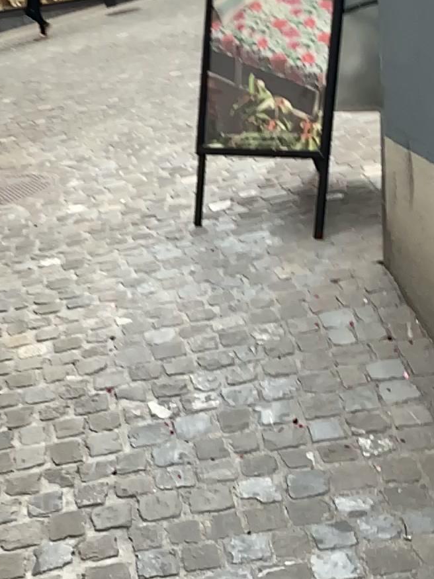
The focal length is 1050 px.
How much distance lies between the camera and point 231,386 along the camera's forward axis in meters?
2.82

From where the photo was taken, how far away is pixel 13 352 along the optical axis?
315cm

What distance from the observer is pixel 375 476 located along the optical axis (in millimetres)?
2406

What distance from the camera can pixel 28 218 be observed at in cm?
442

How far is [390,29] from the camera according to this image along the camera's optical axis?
9.61 feet

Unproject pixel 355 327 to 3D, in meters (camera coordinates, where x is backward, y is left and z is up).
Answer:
(-3.03, -0.39, -0.11)

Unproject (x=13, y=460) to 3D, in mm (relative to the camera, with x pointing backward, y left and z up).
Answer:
(-2602, 510, -431)

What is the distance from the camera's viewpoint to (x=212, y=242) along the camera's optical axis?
12.4 feet

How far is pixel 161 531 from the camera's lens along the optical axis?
2.30 meters

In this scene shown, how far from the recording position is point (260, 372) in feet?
9.41

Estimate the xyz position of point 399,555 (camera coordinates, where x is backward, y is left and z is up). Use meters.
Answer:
(-2.15, -0.37, -0.54)

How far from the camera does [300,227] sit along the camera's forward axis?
3.78 meters
